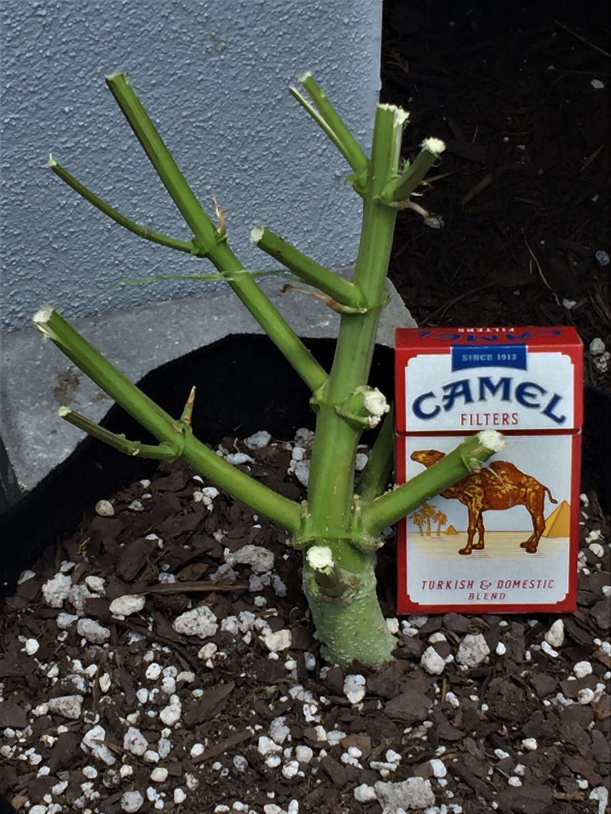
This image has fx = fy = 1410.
(1) Need the side branch at (165, 422)'s length.
Solution: Best guess, 9.6 cm.
(2) what's the real distance the side branch at (165, 422) to the pruned green plant stem at (336, 395)
Solution: Just about 5.0 cm.
(3) I'm wondering how far the main trunk of plant at (350, 616) is from the camel cigarette pack at (513, 488).
Solution: Roughly 6.4 cm.
(4) At what distance from the camera does the side branch at (165, 422) appear?
Solution: About 40.2 cm from the camera.
(5) Could you tell me whether the main trunk of plant would fit into a gap 1 cm wide? Answer yes or no.
Solution: No
(6) Would you mind estimating how wide the camel cigarette pack at (513, 488) is?
Solution: Around 5.6 cm across.
(7) How broad is the green stem at (353, 342)?
Solution: Looks like 1.0 cm.
